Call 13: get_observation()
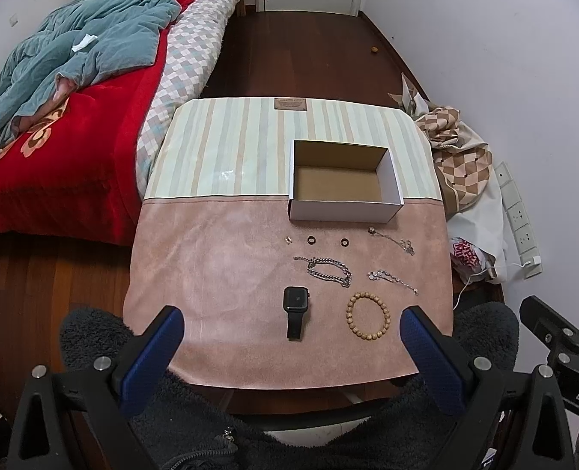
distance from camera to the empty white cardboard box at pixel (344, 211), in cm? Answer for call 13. 42 cm
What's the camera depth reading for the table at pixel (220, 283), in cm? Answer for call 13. 40 cm
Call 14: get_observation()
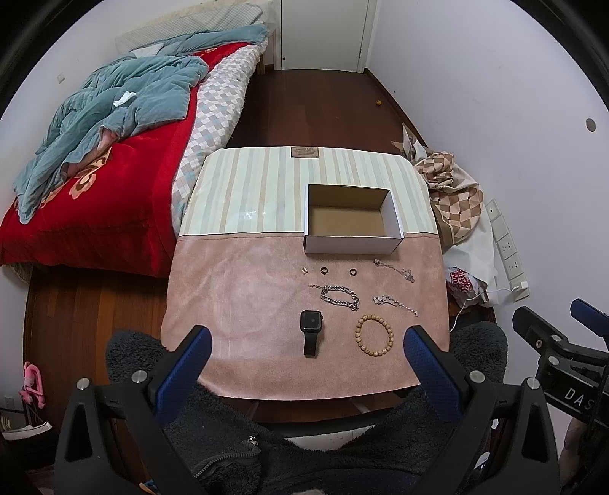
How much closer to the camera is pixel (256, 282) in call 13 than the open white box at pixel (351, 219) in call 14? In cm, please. 9 cm
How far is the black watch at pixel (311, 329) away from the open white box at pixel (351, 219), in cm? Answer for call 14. 26 cm
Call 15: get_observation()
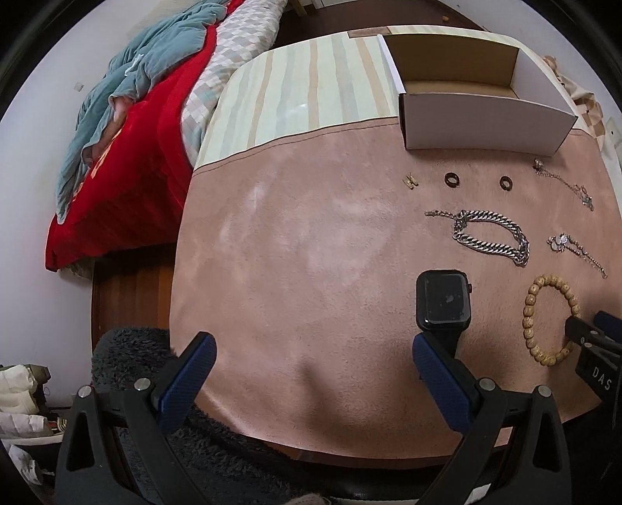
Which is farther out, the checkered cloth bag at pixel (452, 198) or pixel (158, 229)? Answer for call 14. The checkered cloth bag at pixel (452, 198)
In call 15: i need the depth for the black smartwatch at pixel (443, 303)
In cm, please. 12 cm
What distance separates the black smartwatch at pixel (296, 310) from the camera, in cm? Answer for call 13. 35 cm
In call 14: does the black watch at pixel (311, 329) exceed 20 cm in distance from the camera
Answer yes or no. Yes
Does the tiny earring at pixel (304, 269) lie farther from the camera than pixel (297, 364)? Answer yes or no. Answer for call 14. Yes
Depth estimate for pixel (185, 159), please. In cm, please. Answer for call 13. 49 cm
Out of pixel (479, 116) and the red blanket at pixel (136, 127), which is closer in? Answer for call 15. Pixel (479, 116)
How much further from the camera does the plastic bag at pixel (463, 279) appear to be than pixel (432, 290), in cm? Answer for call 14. 30 cm
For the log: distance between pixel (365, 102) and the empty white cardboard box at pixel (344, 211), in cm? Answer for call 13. 112 cm
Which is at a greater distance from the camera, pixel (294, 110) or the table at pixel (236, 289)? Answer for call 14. Pixel (294, 110)
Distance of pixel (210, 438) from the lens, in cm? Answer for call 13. 26 cm
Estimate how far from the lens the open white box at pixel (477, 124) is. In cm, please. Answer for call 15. 14 cm
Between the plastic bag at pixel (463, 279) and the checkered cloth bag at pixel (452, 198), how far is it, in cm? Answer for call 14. 36 cm
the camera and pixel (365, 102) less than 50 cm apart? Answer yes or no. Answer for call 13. No
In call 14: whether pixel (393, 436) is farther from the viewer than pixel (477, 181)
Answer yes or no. No
